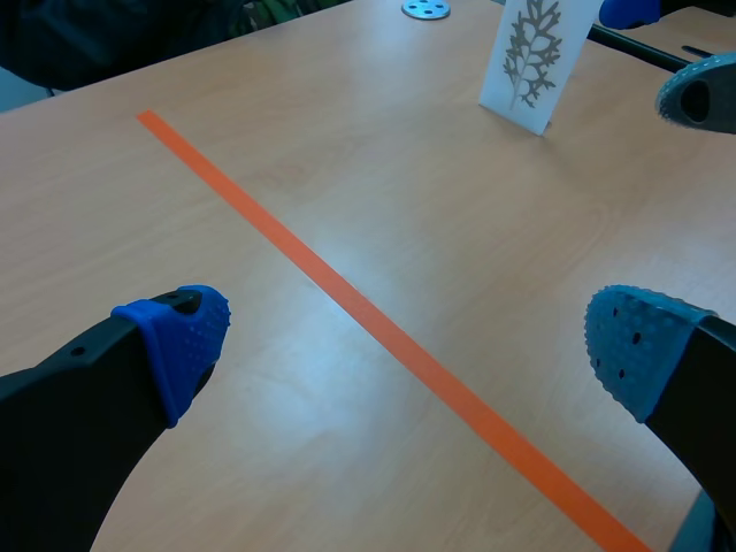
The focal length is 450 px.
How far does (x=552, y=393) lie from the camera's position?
1.004ft

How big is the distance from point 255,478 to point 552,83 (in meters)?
0.431

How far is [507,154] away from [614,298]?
39.3cm

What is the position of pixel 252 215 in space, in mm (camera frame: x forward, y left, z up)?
(391, 103, 60)

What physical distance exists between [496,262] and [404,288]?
0.270 feet

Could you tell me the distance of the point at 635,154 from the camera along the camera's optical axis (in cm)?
46.8

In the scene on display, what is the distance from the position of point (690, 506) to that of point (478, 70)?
0.491 m

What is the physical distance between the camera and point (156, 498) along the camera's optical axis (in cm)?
25.7

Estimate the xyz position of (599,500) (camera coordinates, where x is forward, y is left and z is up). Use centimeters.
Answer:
(26.7, -13.6, -12.9)

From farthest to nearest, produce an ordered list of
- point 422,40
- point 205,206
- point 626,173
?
1. point 422,40
2. point 626,173
3. point 205,206

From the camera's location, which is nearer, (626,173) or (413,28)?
(626,173)

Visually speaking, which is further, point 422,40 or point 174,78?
point 422,40

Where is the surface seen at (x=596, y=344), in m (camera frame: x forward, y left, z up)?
(0.105, -0.053, -0.014)

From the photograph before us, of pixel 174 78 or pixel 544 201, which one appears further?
pixel 174 78

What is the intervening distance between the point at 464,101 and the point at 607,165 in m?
0.169

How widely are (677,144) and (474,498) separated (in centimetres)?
44.4

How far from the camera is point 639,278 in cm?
36.9

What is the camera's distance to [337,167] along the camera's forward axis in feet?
1.422

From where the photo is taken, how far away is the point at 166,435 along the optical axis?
27.8 centimetres

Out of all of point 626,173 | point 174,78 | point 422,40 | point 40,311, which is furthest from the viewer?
point 422,40

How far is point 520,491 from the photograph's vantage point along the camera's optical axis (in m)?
0.268

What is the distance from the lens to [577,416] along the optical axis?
0.974 feet

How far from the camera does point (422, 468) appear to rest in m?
0.273
